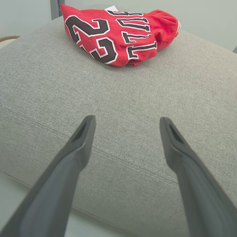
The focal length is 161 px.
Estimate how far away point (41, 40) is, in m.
0.29
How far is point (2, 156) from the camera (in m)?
0.25
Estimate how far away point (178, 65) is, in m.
0.32
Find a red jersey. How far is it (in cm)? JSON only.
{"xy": [119, 34], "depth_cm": 25.9}
